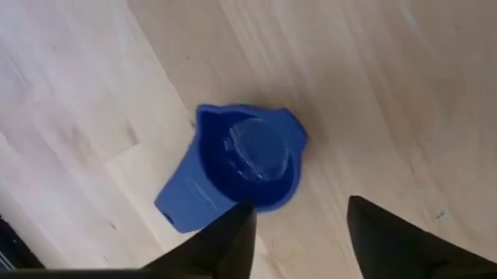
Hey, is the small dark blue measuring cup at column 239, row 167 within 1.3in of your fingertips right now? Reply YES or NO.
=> NO
